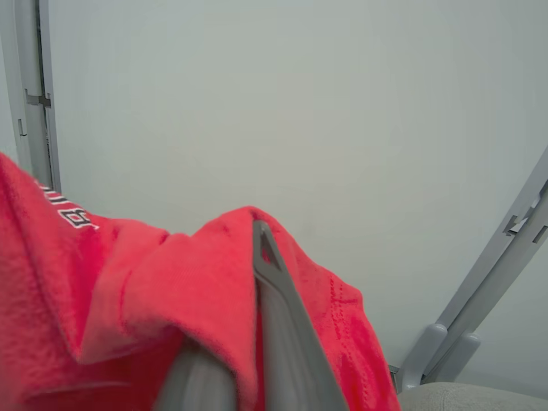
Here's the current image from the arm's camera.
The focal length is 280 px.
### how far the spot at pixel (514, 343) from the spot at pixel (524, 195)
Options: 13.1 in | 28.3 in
13.1 in

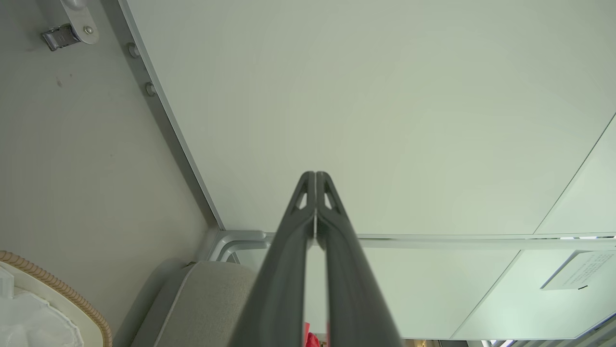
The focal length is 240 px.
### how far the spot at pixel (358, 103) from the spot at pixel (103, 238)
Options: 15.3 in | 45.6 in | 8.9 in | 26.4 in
26.4 in

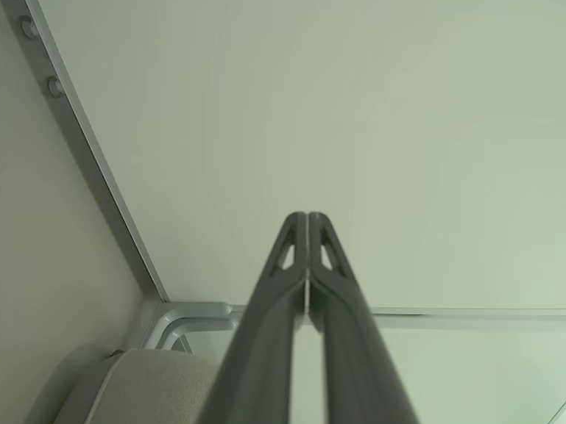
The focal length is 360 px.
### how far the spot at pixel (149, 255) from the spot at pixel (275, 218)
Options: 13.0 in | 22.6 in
13.0 in

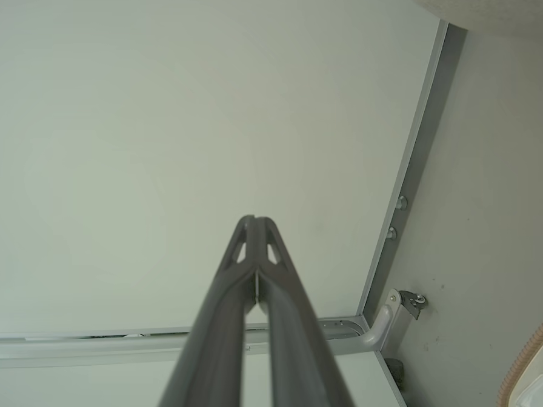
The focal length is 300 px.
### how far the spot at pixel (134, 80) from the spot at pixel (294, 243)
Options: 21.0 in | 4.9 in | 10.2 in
21.0 in

